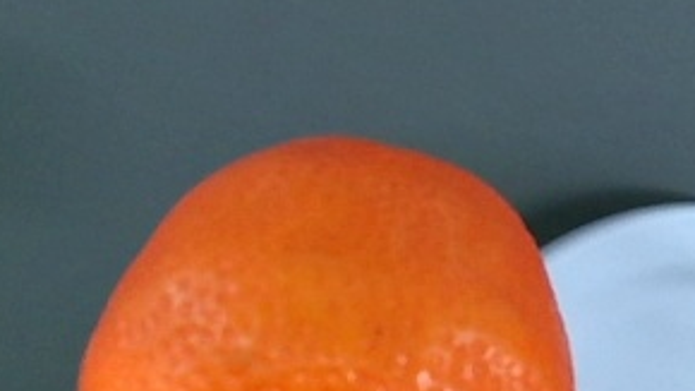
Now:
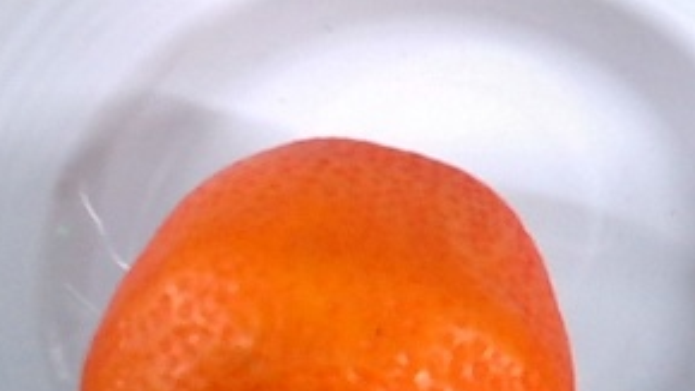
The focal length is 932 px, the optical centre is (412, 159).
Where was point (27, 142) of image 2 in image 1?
hidden
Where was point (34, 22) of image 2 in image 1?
hidden
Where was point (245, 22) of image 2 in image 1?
[604, 288]
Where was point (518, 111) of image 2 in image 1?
out of view
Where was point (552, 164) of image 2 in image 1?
out of view
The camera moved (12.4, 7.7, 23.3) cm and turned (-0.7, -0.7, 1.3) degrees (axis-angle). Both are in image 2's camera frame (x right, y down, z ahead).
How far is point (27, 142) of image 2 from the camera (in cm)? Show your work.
Match in image 1: hidden, so can't triangulate
Depth ≈ 17.8 cm
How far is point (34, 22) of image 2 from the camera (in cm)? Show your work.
Match in image 1: hidden, so can't triangulate
Depth ≈ 16.7 cm
